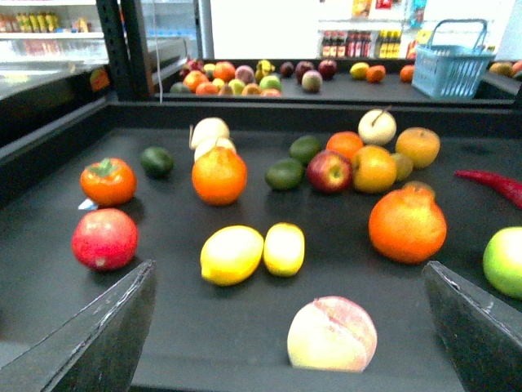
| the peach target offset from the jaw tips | 2 inches to the right, then 7 inches down, then 4 inches forward. |
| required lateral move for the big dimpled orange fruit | Right. |
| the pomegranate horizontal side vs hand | Left. |
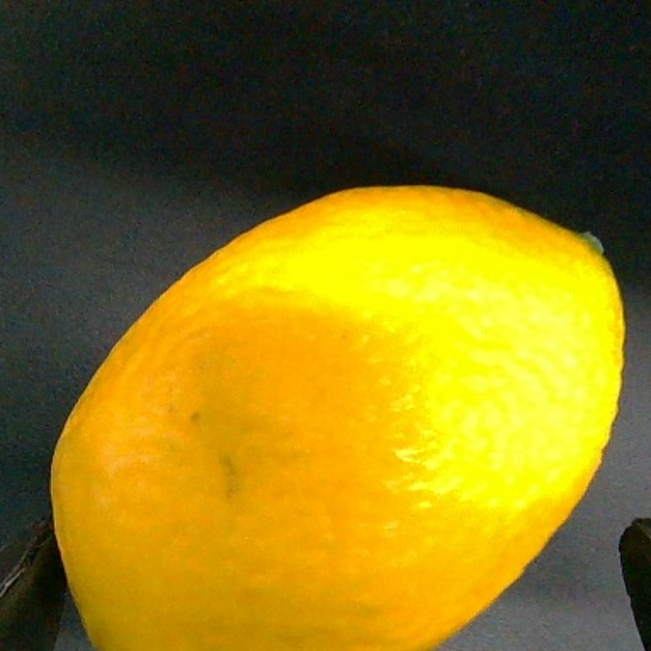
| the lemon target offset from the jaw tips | 0 inches to the left, then 1 inch up, then 1 inch back. |
